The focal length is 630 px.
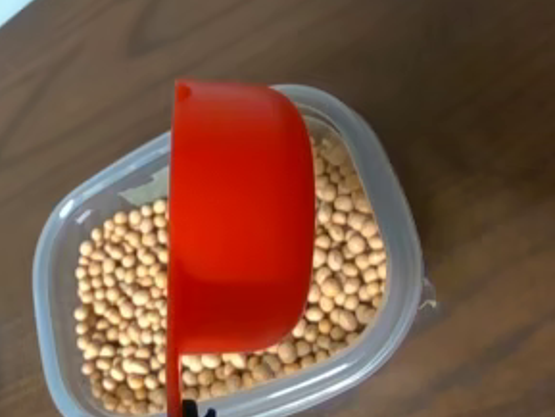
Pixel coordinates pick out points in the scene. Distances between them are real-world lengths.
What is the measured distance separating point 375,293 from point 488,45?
13.4cm

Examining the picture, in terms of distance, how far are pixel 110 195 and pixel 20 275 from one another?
0.464ft

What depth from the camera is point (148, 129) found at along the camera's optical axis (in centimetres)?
36.1

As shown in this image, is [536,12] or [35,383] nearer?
[536,12]

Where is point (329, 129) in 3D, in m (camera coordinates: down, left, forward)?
(-0.029, -0.018, 0.246)

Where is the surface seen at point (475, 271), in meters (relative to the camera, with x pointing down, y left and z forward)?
(0.027, -0.079, 0.269)

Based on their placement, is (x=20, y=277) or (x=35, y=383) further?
(x=20, y=277)

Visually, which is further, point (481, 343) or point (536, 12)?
point (536, 12)

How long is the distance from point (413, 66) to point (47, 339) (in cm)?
20.7

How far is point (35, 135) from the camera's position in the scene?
39.9cm

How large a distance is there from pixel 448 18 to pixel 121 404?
0.225 m

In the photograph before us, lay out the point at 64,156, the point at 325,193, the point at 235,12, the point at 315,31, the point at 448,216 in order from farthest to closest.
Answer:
the point at 64,156 → the point at 235,12 → the point at 315,31 → the point at 448,216 → the point at 325,193

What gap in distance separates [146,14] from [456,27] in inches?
7.20

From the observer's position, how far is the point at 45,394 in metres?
0.337

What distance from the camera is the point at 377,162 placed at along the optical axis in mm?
226

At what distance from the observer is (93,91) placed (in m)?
0.388

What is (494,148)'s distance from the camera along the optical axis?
28.1cm

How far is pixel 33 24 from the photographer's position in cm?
42.9

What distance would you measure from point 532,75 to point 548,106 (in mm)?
16

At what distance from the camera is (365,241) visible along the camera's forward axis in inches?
9.26

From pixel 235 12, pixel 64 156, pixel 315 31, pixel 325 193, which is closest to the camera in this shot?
pixel 325 193

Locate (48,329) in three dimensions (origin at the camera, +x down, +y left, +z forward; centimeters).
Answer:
(5.3, 9.9, 25.7)

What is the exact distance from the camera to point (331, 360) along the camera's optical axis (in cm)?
21.0
